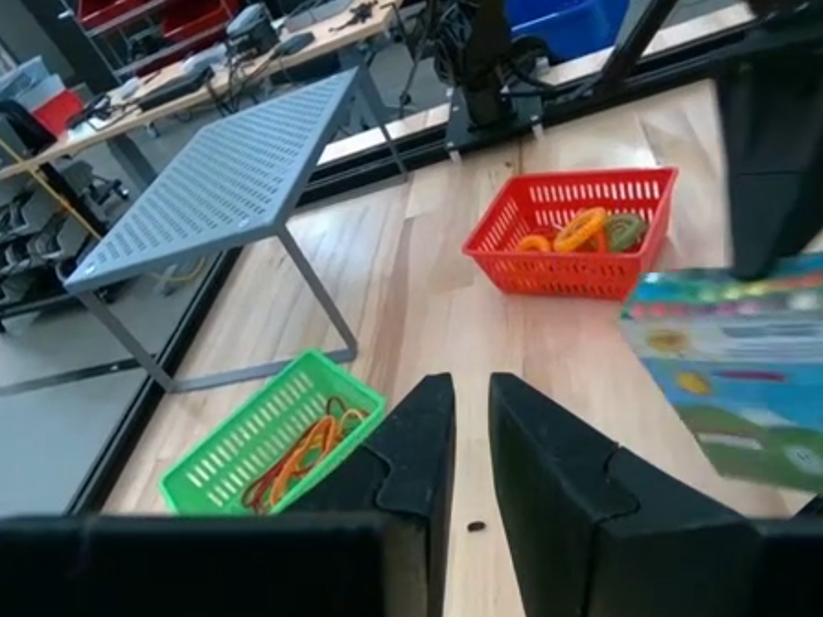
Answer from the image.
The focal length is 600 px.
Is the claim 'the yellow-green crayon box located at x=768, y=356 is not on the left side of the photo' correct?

yes

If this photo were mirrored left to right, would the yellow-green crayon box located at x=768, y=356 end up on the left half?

yes

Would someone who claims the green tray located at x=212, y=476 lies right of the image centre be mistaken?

yes

